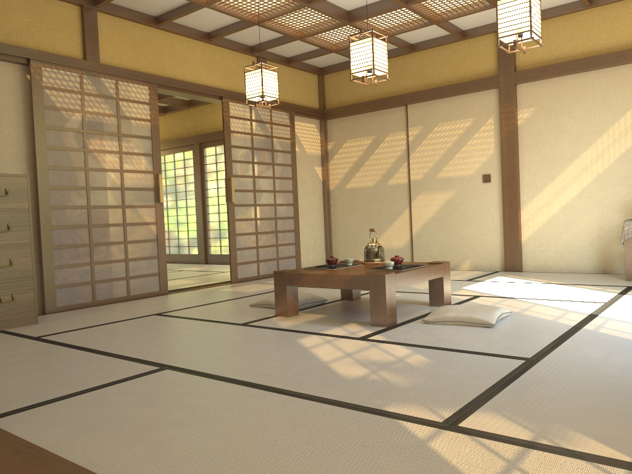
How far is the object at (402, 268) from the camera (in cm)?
412.1
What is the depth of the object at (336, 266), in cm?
444.5
